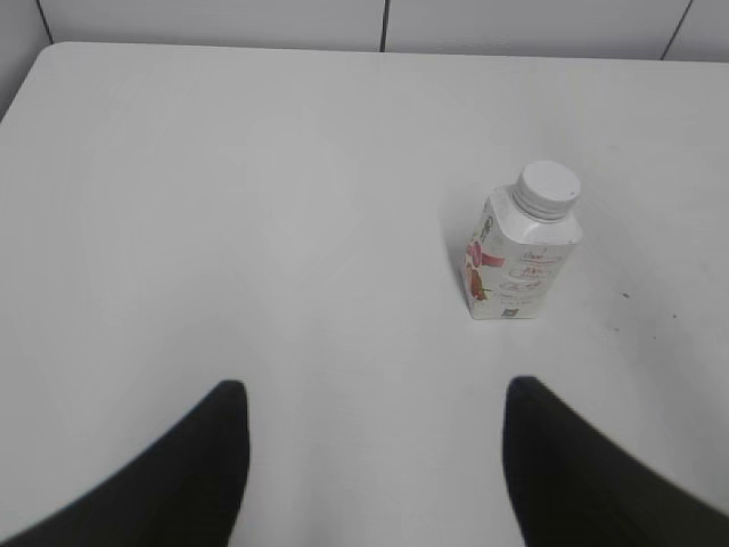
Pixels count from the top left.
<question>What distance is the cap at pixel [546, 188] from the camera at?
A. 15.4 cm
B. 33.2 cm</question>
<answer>B. 33.2 cm</answer>
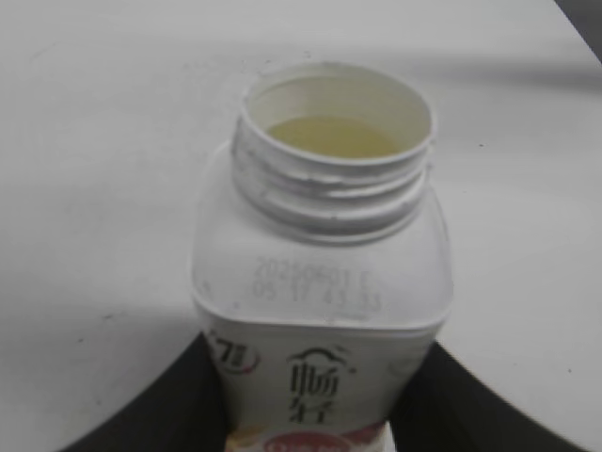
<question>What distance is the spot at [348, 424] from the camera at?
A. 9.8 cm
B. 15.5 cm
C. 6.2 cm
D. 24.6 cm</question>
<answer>A. 9.8 cm</answer>
